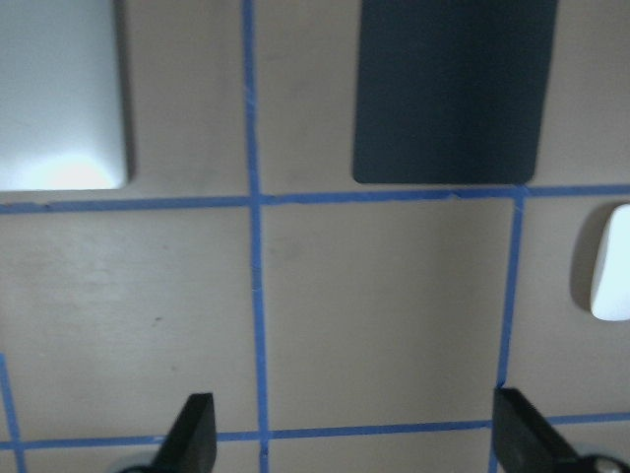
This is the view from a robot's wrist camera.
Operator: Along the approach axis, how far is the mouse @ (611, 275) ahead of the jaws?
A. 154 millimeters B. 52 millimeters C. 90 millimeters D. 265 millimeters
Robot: D.
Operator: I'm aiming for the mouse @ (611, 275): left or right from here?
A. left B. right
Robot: B.
